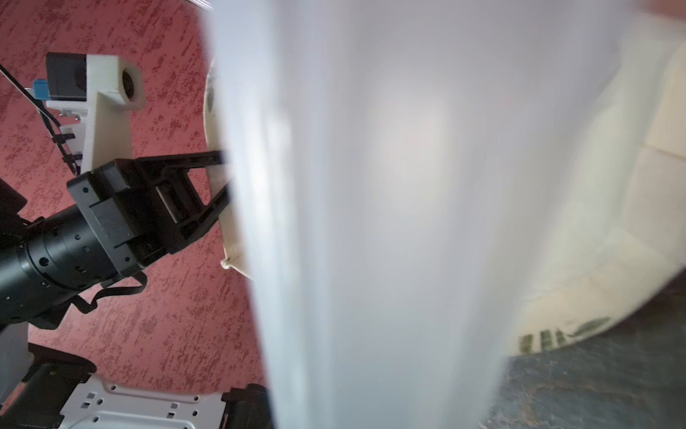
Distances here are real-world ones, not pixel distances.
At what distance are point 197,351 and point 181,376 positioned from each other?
0.060 m

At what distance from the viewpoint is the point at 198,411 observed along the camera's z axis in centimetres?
8.0

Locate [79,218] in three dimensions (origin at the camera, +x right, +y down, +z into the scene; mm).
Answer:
(-178, 2, 194)

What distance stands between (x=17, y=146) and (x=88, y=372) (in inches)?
21.28

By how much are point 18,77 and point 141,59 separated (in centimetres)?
24.2

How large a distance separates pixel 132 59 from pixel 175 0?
0.631ft

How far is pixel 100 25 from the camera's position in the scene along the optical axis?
69.1 centimetres

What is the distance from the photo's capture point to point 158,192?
19.9 centimetres

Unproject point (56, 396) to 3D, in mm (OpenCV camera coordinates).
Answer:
(-363, 215, 371)

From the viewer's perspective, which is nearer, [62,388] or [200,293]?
[62,388]

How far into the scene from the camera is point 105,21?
695 millimetres

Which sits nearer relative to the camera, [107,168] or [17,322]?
[107,168]

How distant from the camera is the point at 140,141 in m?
0.700

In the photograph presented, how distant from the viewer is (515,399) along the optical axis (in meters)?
0.073

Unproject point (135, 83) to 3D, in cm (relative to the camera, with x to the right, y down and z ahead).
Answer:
(-16.0, -9.5, 21.9)

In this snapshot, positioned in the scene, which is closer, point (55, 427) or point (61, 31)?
point (55, 427)

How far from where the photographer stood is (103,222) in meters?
0.175

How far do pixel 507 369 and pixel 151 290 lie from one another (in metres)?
0.752

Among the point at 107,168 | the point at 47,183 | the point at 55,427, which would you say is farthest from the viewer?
the point at 47,183

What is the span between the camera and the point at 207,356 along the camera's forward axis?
2.341 ft

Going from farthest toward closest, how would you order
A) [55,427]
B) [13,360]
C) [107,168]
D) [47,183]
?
[47,183] → [55,427] → [13,360] → [107,168]

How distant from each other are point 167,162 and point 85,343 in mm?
691

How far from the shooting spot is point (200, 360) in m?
0.709
